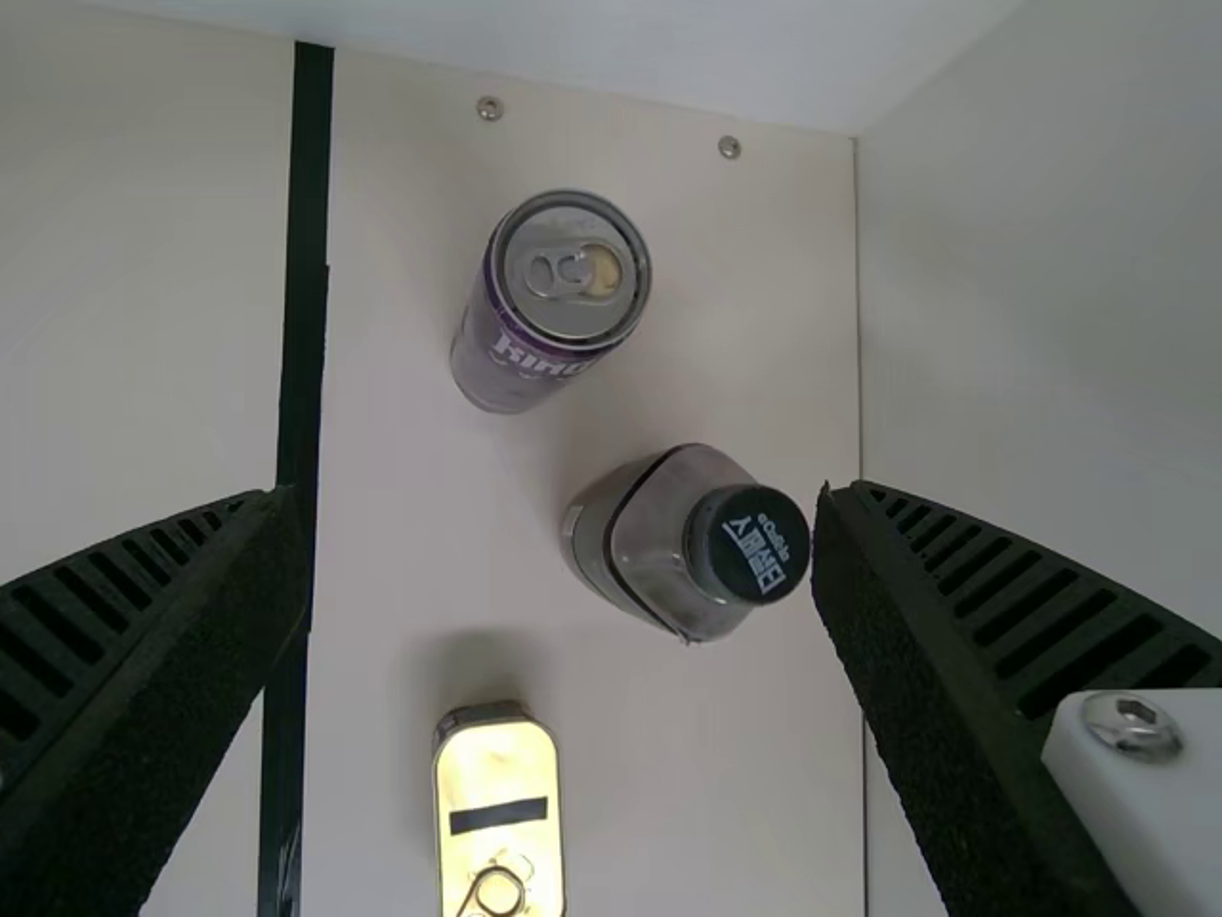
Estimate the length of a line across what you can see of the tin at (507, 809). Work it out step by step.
Physical size ≈ 5.3 cm
Edges: (436, 813), (558, 807)
Apparent size = √((558 − 436)² + (813 − 807)²) = 122 px
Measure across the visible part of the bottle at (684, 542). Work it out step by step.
Physical size ≈ 7.1 cm
Edges: (637, 615), (737, 464)
Apparent size = √((737 − 637)² + (615 − 464)²) = 181 px
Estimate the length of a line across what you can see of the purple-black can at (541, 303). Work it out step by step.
Physical size ≈ 5.2 cm
Edges: (478, 281), (628, 334)
Apparent size = √((628 − 478)² + (334 − 281)²) = 159 px
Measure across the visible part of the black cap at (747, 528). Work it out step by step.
Physical size ≈ 3.7 cm
Edges: (747, 486), (747, 600)
Apparent size = 600 − 486 = 114 px
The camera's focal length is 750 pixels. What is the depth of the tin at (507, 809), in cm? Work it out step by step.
Depth = focal length × physical size / apparent size = 750 × 5.3 / 122 = 32.6 cm
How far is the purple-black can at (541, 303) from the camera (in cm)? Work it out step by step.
Depth = focal length × physical size / apparent size = 750 × 5.2 / 159 = 24.5 cm
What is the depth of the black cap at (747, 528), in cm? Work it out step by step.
Depth = focal length × physical size / apparent size = 750 × 3.7 / 114 = 24.3 cm
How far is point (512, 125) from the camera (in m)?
0.40
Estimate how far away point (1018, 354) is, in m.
0.34
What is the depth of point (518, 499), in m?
0.39
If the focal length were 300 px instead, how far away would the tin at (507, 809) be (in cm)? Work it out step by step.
Depth = focal length × physical size / apparent size = 300 × 5.3 / 122 = 13.0 cm
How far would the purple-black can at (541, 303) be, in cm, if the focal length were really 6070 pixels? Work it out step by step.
Depth = focal length × physical size / apparent size = 6070 × 5.2 / 159 = 198.5 cm
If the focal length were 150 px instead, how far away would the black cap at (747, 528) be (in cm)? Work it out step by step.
Depth = focal length × physical size / apparent size = 150 × 3.7 / 114 = 4.9 cm
